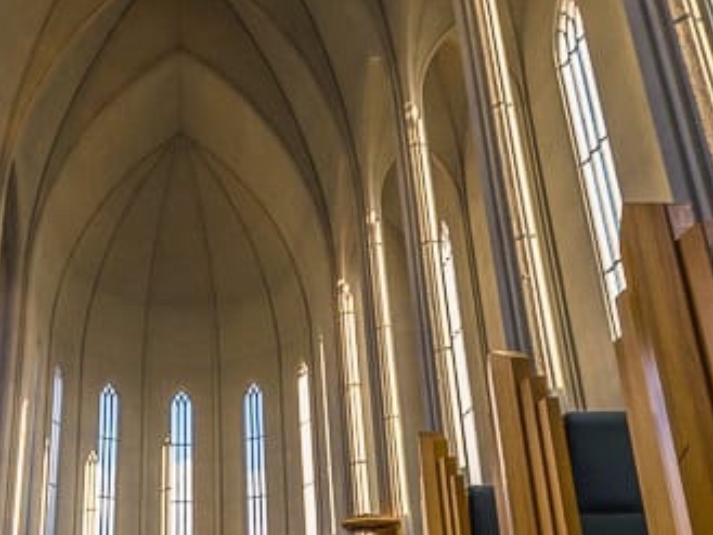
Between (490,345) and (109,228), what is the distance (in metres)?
9.66

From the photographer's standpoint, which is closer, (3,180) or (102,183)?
(3,180)

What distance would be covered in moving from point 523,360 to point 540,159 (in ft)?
30.8

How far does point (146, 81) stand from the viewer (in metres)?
16.7

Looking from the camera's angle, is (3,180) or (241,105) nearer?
(3,180)

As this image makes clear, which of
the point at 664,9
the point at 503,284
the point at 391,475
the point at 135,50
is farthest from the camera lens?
the point at 135,50

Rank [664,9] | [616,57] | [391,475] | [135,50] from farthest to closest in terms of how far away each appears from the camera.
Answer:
[135,50], [391,475], [616,57], [664,9]

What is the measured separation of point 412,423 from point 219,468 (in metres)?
5.41

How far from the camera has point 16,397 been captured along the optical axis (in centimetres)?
1447

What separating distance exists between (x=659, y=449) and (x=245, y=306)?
18.5 metres

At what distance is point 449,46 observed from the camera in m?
13.5

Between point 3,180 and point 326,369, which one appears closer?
point 3,180

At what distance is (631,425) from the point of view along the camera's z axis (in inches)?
91.0

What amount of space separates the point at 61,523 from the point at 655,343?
1705 cm

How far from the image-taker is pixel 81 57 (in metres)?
15.1

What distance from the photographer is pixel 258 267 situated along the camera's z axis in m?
20.4

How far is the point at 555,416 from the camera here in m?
2.65

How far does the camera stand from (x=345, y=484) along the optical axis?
14.7 meters

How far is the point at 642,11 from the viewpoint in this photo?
6.06 meters

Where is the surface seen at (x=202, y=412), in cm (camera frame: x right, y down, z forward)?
(-352, 332, 1972)

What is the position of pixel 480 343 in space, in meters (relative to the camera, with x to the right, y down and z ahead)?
(1.81, 1.18, 13.96)

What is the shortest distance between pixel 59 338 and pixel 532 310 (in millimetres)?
12611

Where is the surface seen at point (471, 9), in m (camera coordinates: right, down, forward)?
(1.06, -2.49, 9.08)
